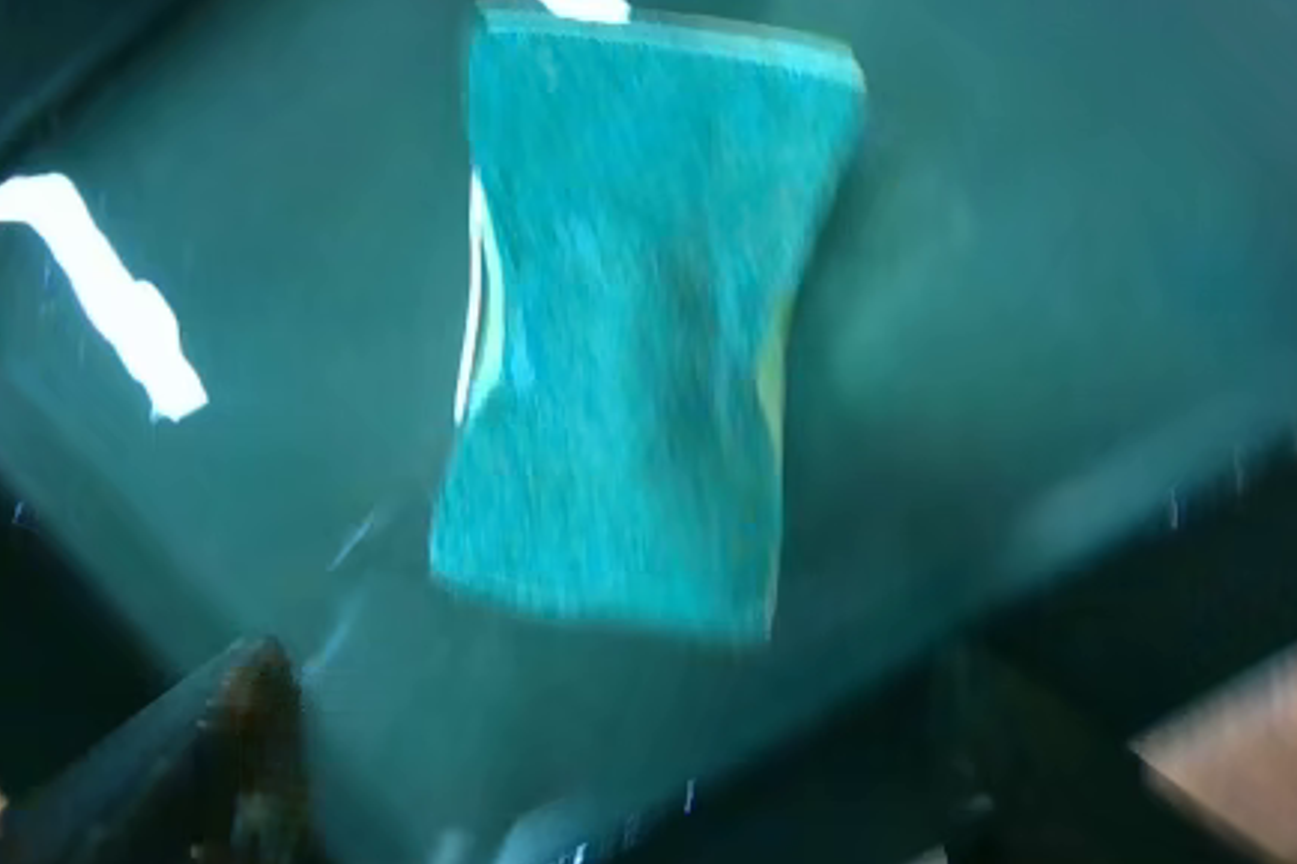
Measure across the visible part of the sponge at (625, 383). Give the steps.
Real size ~ 9.3 cm
Edges: (594, 621), (674, 22)
Apparent size = sqrt((674 - 594)**2 + (621 - 22)**2) = 604 px
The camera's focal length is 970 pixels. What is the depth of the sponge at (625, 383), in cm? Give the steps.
Distance = focal length * real size / apparent size = 970 * 9.3 / 604 = 14.9 cm
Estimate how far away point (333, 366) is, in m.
0.180
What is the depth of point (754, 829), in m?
0.193
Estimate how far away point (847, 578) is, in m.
0.181
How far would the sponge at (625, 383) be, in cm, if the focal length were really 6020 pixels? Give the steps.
Distance = focal length * real size / apparent size = 6020 * 9.3 / 604 = 92.7 cm
